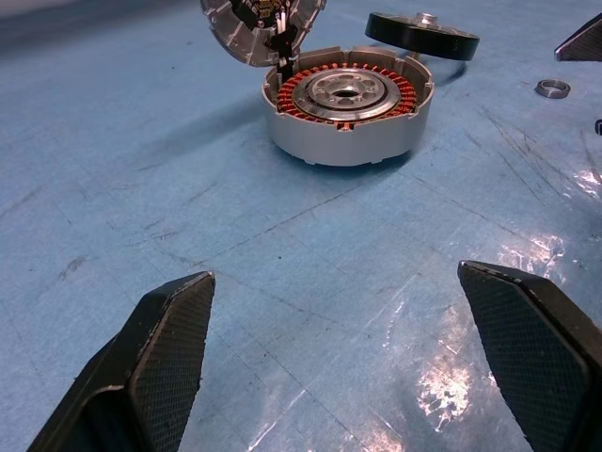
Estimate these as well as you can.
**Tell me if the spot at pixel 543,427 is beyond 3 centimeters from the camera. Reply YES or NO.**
YES

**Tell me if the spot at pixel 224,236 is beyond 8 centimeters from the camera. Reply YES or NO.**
YES

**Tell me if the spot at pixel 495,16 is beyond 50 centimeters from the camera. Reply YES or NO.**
NO

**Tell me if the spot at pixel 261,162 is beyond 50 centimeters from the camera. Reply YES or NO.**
NO

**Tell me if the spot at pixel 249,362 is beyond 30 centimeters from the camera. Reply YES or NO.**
NO

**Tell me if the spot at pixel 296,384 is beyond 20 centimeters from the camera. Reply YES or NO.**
NO

